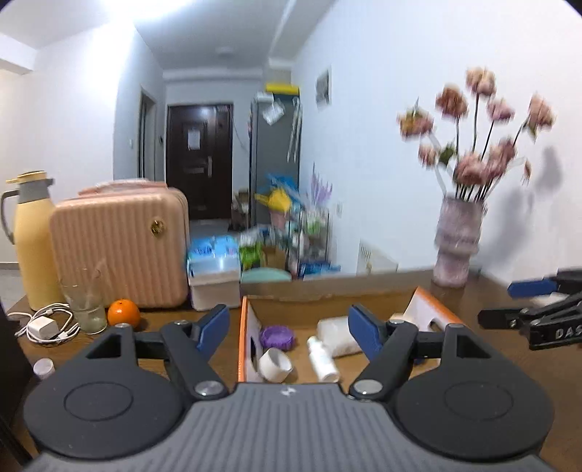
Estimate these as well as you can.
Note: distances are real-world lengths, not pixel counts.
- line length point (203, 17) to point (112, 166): 1816 millimetres
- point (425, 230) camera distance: 1047 millimetres
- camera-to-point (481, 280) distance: 662 millimetres
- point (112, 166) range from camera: 2096 millimetres
